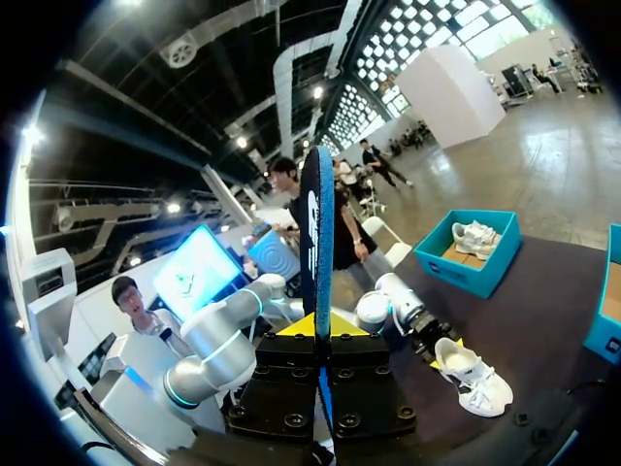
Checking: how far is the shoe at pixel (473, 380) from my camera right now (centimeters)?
28.0 centimeters
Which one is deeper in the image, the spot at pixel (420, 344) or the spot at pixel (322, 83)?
The spot at pixel (322, 83)
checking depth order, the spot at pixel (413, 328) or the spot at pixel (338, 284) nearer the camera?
The spot at pixel (413, 328)
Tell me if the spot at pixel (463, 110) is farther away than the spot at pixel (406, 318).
Yes
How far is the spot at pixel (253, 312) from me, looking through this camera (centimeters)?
52.2 centimeters
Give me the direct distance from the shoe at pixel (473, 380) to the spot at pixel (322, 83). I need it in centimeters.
802.2 centimeters
